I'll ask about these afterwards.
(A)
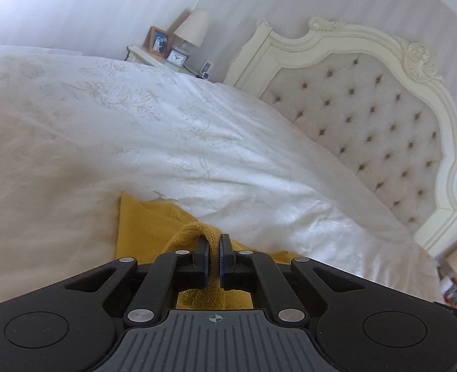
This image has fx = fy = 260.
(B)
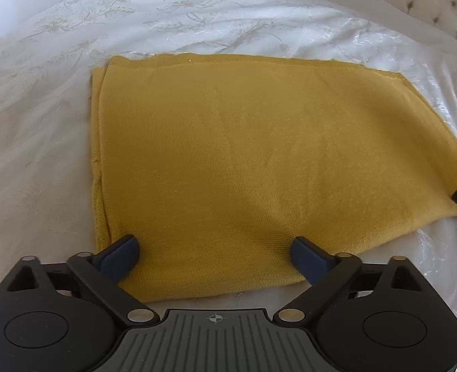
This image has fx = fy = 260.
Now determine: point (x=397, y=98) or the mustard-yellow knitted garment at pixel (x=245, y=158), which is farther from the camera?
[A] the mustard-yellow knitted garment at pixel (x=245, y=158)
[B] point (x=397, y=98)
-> B
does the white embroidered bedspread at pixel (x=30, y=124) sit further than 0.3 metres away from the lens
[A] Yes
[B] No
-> B
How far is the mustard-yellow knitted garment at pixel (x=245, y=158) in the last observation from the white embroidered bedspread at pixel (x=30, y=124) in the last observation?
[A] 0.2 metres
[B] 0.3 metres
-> A
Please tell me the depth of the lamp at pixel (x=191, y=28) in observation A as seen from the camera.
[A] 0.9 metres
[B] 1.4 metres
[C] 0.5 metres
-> B
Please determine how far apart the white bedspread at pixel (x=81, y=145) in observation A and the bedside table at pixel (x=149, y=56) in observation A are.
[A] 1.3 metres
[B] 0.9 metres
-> A
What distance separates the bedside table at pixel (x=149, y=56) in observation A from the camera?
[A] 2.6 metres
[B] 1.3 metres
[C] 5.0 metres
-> B
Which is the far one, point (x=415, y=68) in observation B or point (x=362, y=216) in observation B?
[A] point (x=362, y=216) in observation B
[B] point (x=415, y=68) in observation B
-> B
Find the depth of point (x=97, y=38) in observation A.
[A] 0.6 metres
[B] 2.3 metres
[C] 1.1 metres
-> C
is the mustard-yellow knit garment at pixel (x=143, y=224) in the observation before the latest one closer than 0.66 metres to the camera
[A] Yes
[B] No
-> A
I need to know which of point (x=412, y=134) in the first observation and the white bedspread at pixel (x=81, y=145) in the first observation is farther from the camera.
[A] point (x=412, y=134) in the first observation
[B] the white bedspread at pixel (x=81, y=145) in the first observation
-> A
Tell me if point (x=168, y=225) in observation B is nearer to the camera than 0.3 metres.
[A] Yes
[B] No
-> A
